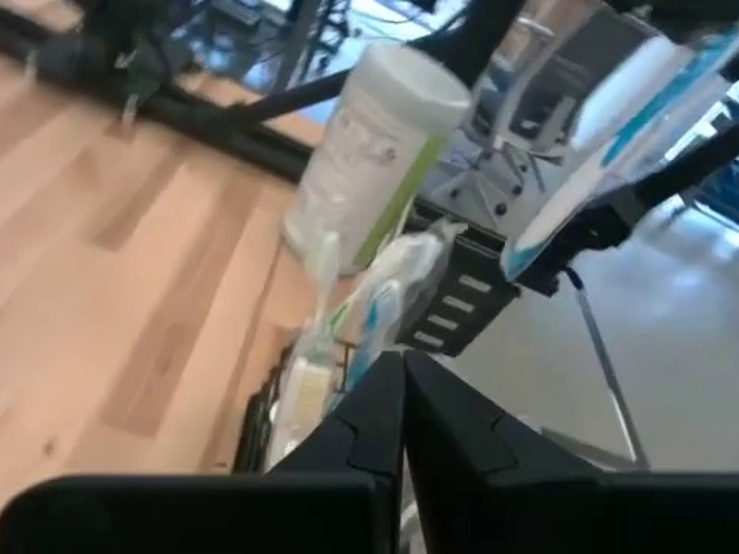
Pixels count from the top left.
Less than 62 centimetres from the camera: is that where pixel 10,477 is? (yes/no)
yes
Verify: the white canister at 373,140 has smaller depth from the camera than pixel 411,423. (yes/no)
no
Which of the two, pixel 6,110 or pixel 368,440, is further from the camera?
pixel 6,110
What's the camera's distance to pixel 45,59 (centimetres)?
53.0
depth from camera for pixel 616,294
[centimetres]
289.7
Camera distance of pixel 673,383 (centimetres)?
247.4
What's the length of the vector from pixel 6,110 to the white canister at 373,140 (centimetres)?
37.1
